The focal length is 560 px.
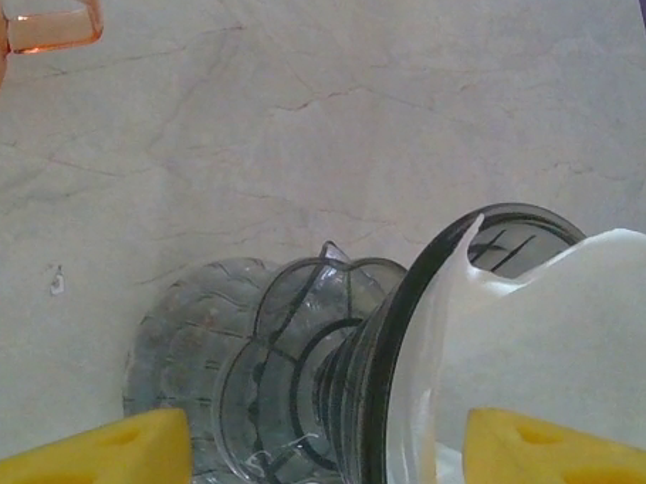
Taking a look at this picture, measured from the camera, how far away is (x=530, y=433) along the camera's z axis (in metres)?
0.080

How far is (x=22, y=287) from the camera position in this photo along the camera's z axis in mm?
224

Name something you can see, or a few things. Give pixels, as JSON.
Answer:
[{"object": "white filter", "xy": [558, 325]}, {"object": "clear dripper", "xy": [301, 354]}]

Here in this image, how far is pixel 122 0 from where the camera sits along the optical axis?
10.23 inches

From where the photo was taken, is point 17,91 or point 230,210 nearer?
point 17,91

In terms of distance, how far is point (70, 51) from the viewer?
0.244 metres

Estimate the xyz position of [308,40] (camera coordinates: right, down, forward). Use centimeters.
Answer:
(-0.8, -11.7, 32.0)

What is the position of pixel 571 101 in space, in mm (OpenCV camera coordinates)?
(213, -121, 473)

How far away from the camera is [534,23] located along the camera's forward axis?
0.455 meters

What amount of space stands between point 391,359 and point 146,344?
0.493ft

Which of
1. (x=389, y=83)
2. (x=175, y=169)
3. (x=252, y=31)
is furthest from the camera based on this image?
(x=389, y=83)

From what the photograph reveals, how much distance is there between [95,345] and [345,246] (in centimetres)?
14.3

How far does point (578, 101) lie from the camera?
48.0cm

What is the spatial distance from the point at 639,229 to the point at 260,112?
39.8 cm

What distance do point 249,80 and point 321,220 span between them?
0.085 metres

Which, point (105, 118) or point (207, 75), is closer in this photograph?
point (105, 118)

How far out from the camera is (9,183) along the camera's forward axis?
0.739ft

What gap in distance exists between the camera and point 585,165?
474 mm
